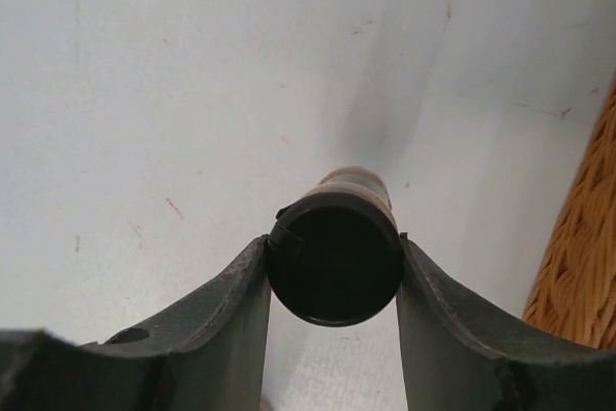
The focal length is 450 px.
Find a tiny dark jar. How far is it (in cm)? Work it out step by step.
Position in the image: (336, 260)
Opposite edges: (315, 188), (352, 324)
Apparent size = √((352 − 315)² + (324 − 188)²) = 141 px
True size ≈ 4.2 cm
Distance = focal length × true size ÷ apparent size = 450 × 4.2 ÷ 141 = 13.4 cm
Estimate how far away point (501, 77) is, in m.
0.25
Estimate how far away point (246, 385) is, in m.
0.10
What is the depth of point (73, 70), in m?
0.26
